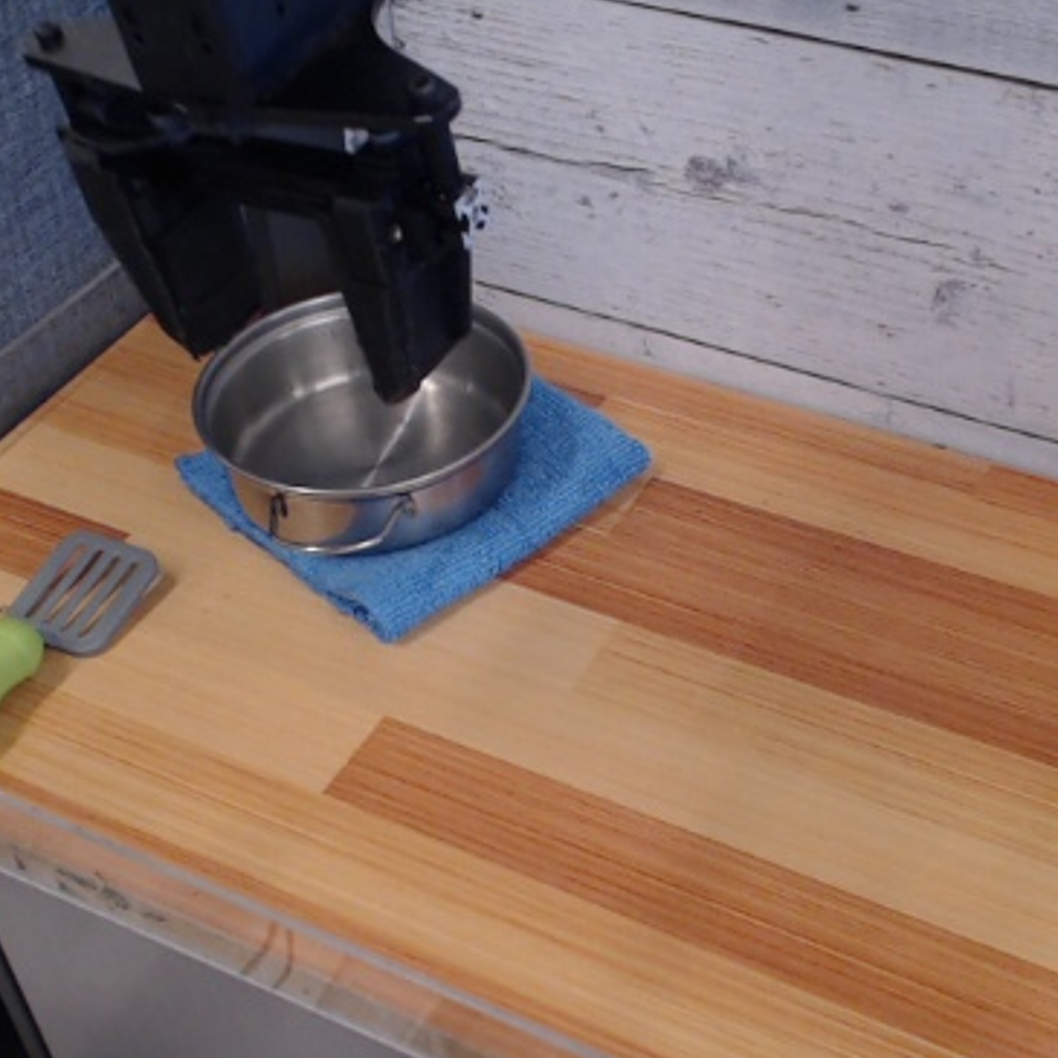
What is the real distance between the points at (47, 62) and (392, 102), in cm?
8.4
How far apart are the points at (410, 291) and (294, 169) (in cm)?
3.3
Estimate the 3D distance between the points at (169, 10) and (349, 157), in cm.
4.3
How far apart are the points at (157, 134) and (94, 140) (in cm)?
1.3
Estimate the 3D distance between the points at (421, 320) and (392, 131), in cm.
5.1
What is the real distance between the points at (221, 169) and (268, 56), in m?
0.03
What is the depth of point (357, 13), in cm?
34.1
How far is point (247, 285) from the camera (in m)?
0.40
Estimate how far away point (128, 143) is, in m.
0.36
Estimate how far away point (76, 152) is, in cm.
35.5
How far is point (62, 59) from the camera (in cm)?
34.8
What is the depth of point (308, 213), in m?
0.34
